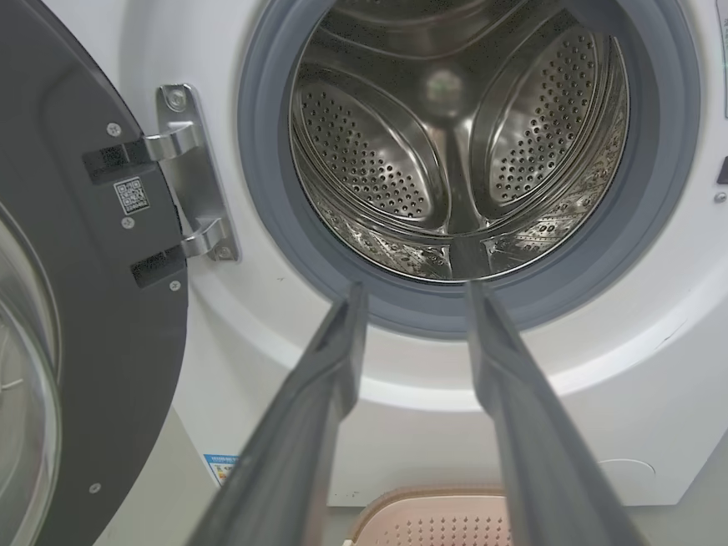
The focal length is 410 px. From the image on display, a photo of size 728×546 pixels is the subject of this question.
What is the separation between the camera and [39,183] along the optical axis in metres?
0.247

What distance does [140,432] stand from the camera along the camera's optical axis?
0.340 metres

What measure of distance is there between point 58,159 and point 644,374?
0.486 metres

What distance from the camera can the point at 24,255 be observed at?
25.2 centimetres

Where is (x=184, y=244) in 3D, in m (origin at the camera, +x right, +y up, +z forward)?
(-0.135, 0.022, 0.333)

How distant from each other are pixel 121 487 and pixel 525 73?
69.0 cm

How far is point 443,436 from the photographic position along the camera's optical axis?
17.85 inches

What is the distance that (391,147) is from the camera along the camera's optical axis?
27.11 inches

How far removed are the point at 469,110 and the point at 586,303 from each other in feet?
1.319

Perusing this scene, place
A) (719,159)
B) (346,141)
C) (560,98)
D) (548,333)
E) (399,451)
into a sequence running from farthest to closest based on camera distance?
1. (346,141)
2. (560,98)
3. (399,451)
4. (548,333)
5. (719,159)

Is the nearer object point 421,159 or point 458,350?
point 458,350

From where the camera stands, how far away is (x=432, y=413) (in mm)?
434

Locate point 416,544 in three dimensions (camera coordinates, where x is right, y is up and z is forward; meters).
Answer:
(0.061, -0.320, 0.477)

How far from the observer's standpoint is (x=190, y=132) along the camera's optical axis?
31.8 cm

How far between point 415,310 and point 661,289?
22.7 centimetres

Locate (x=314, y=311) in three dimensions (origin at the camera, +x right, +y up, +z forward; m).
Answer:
(-0.047, -0.037, 0.406)

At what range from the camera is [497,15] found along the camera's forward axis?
22.06 inches

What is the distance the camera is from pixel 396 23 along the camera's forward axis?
584mm

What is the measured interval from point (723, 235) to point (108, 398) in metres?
0.489

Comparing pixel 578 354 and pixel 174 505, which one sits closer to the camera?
pixel 578 354

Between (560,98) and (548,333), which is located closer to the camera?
(548,333)

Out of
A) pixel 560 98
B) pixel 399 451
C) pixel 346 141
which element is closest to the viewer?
pixel 399 451

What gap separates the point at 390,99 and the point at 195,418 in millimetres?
512
